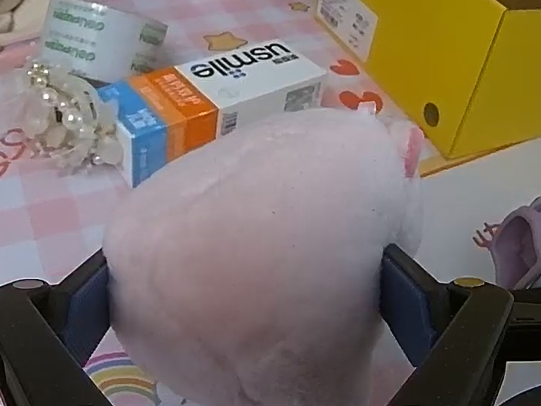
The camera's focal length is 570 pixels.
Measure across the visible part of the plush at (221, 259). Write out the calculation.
Actual size: about 6.4 cm
Endpoints: (108, 261), (380, 258)
Apparent size = sqrt((380 - 108)^2 + (261 - 258)^2) = 272 px
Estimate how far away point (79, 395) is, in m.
0.065
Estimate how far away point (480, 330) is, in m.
0.080
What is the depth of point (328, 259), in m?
0.122
